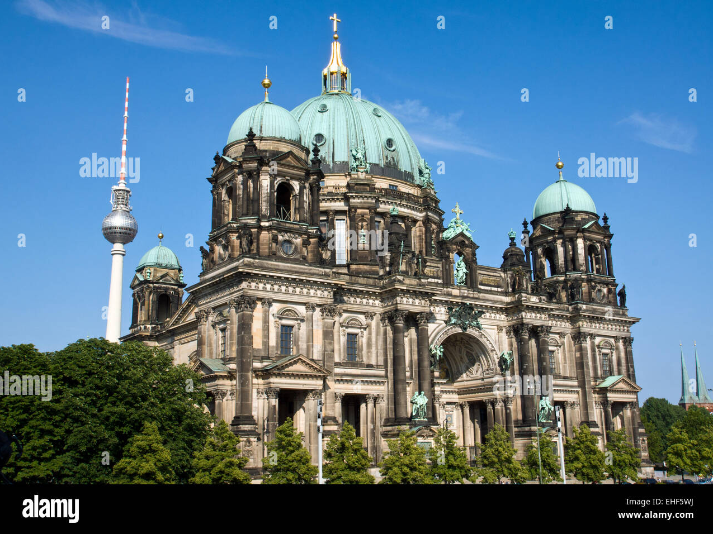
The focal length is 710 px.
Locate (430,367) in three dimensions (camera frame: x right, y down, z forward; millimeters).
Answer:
(6526, 8925, 63019)

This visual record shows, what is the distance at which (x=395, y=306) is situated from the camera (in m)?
60.9

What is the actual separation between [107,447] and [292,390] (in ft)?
50.3

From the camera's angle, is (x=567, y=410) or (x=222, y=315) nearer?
(x=222, y=315)

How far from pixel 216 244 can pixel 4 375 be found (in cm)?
1912

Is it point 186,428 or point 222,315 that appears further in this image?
point 222,315

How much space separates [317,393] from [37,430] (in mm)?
19907

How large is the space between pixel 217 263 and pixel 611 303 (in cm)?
4500

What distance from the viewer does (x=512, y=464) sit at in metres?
54.9

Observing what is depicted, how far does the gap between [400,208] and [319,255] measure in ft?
62.2

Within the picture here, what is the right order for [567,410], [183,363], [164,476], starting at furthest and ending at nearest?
[567,410], [183,363], [164,476]

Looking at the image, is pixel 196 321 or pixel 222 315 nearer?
pixel 222 315

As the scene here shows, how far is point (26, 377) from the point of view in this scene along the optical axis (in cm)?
4404

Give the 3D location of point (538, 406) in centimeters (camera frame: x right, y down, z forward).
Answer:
(1753, 1347, 6853)

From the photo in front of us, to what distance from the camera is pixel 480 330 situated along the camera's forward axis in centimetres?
6873

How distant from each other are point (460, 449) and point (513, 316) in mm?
21784

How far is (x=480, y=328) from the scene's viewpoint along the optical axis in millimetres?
68540

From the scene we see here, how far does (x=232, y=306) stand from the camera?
5433 cm

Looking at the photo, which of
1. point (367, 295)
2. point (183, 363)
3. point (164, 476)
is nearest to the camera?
point (164, 476)

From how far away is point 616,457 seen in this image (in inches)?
2443

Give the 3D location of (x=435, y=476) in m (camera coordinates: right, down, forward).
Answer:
(5.59, 14.85, 50.55)

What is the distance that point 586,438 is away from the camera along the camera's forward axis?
60619 mm

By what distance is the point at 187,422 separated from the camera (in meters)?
45.8
